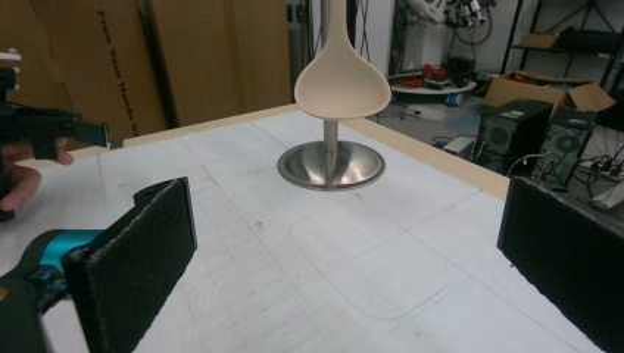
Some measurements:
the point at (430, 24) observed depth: 2.63 m.
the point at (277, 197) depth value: 0.38 m.
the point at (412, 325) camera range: 0.22 m.
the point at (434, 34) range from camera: 2.86 m.
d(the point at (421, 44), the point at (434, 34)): 0.16 m.
